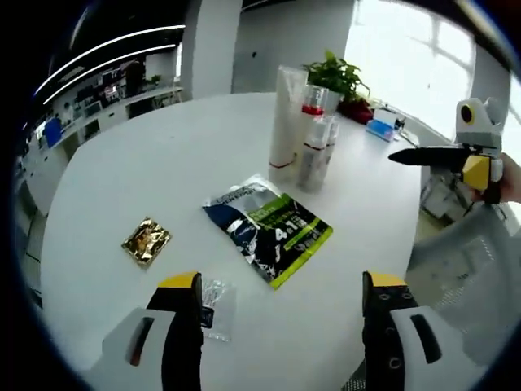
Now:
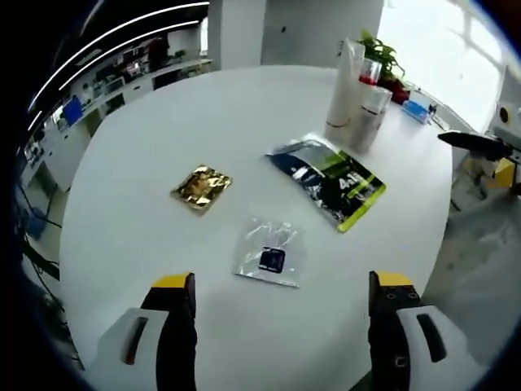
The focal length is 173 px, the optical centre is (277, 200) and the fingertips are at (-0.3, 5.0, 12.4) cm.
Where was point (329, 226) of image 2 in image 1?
[261, 283]
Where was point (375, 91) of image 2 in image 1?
[320, 123]
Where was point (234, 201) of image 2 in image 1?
[172, 257]
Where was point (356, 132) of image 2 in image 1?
[301, 170]
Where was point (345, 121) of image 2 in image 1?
[290, 159]
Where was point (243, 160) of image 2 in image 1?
[183, 212]
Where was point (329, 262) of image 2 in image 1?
[258, 320]
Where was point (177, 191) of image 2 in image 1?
[126, 244]
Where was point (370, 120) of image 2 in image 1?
[315, 156]
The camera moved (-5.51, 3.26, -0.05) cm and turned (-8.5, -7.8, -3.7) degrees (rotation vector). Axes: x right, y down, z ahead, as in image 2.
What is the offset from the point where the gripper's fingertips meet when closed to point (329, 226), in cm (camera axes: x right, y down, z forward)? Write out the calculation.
In image 1: (261, 283)
Lens distortion: too large to triangulate
Depth ≈ 17.9 cm
Right of the camera ≈ 5.6 cm
Down from the camera ≈ 2.8 cm
From the fingertips = (right, down, depth) − fingertips = (5.6, 2.8, 17.9) − (-0.3, 5.0, 12.4) = (5.9, -2.2, 5.5) cm
If I closed now, would that point be between the fingertips? no
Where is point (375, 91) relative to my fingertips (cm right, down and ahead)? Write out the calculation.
In image 1: (320, 123)
Lens distortion: too large to triangulate
Depth ≈ 18.8 cm
Right of the camera ≈ 14.7 cm
Down from the camera ≈ -16.3 cm
From the fingertips = (right, down, depth) − fingertips = (14.7, -16.3, 18.8) − (-0.3, 5.0, 12.4) = (15.0, -21.3, 6.4) cm
If I closed now, would that point be between the fingertips? no
